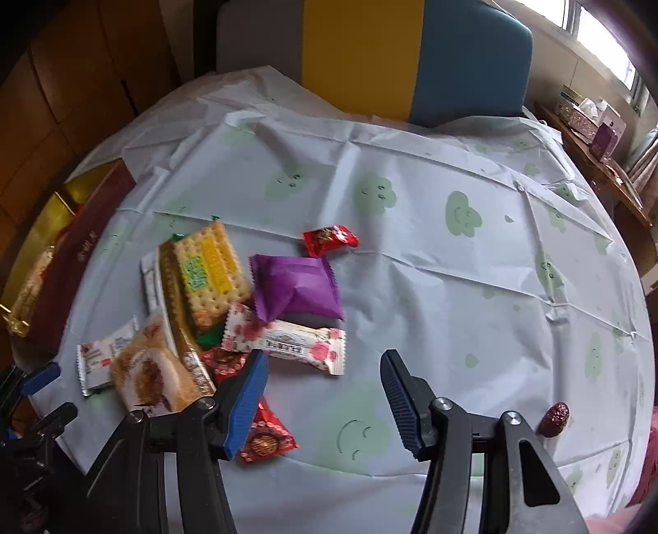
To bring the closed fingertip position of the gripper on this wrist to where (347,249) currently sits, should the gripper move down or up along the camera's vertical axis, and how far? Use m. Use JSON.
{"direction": "up", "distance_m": 0.067}

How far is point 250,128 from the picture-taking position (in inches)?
11.94

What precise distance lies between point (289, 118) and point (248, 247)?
247mm

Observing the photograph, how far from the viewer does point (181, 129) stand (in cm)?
34.7

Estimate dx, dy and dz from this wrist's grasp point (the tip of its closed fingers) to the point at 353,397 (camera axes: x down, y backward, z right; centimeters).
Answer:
(3.8, -2.8, 1.9)

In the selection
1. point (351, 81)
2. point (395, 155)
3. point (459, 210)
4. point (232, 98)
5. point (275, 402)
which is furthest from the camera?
point (351, 81)

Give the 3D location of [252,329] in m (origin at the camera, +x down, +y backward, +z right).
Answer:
(0.028, -0.160, -0.046)

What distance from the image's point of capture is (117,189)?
23.7 centimetres

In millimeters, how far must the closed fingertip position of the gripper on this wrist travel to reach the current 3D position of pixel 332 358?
37

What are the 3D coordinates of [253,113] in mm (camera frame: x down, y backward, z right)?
(-307, -359, -123)

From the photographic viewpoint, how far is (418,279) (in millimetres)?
198

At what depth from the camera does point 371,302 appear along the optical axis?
0.620 feet

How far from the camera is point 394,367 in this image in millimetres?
100

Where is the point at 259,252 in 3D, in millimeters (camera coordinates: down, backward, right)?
(-29, -210, -55)

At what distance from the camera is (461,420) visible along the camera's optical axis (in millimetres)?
63

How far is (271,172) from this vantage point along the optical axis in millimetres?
258

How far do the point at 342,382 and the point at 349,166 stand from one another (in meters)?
0.22

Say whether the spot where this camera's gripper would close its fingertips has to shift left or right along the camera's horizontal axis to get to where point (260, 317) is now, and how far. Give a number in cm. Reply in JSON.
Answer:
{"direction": "left", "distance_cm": 4.0}

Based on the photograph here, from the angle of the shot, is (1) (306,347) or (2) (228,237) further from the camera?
(2) (228,237)

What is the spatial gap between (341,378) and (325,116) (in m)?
0.73

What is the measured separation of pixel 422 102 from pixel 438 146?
518 mm

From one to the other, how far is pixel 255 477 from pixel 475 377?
17.3 centimetres

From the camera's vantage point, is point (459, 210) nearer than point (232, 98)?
Yes

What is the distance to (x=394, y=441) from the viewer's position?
0.459 ft

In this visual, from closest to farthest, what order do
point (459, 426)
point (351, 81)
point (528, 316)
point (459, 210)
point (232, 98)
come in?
point (459, 426)
point (528, 316)
point (459, 210)
point (232, 98)
point (351, 81)

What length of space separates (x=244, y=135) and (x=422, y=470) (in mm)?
416
